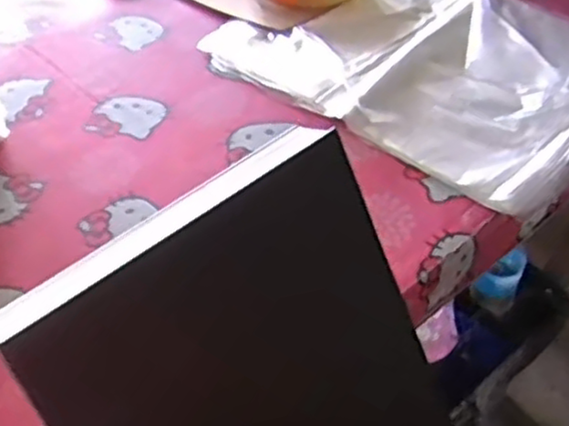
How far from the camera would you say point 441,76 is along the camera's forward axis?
78.7cm

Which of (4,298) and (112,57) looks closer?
(4,298)

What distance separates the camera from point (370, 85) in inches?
29.95

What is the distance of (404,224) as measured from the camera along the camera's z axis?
655 mm

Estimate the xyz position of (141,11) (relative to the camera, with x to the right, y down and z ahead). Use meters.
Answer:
(-0.179, -0.252, 0.899)

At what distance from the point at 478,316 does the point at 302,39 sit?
0.609 m

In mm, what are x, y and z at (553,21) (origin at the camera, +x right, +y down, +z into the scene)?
(318, -226, 871)

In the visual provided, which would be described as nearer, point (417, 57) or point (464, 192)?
point (464, 192)

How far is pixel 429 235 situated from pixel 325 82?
0.217 meters

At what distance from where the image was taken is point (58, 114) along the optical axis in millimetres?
774

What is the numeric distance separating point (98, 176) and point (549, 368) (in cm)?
111.0

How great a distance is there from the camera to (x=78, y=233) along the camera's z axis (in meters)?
0.651

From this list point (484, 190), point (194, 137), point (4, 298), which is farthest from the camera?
point (194, 137)

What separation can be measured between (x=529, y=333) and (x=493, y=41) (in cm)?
58.1

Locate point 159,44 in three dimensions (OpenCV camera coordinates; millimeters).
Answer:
(-150, -202, 860)

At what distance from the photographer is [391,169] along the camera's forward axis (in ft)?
2.296

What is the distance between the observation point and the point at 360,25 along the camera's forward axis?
882mm

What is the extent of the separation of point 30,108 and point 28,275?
0.236m

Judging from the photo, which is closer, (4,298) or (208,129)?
(4,298)

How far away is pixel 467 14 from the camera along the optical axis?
862 millimetres

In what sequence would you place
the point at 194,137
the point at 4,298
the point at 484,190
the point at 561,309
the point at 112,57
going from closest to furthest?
1. the point at 4,298
2. the point at 484,190
3. the point at 194,137
4. the point at 112,57
5. the point at 561,309

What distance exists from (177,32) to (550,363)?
1.032 m

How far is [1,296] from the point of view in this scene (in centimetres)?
61.0
